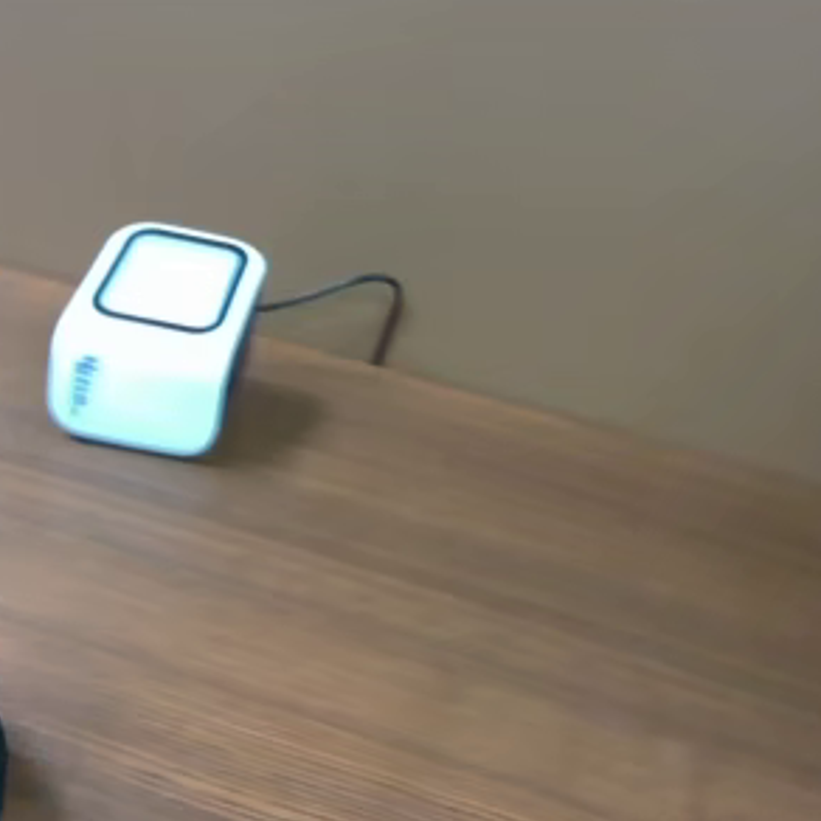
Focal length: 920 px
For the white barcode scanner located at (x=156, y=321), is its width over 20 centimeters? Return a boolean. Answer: False
